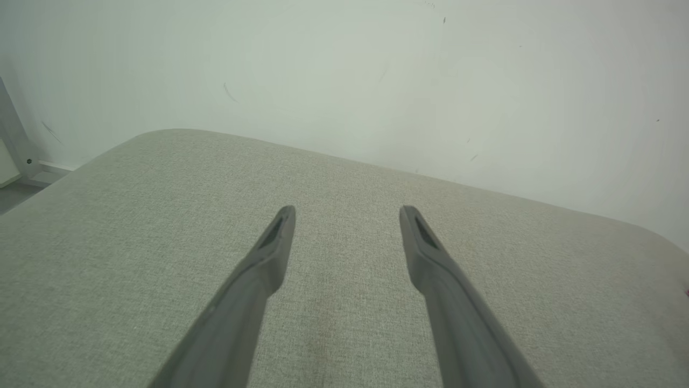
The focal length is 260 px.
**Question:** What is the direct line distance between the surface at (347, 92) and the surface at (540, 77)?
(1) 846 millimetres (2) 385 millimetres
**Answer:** (2) 385 millimetres

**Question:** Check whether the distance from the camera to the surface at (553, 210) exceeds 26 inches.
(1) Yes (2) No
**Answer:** (2) No

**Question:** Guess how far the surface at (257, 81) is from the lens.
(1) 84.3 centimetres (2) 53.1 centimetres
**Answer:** (2) 53.1 centimetres

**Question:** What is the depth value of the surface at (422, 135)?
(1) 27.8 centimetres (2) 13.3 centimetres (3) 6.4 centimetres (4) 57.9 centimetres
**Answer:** (4) 57.9 centimetres

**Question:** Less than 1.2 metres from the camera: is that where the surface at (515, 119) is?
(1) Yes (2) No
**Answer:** (1) Yes

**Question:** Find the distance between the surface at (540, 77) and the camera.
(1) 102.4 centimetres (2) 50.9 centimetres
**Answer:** (2) 50.9 centimetres

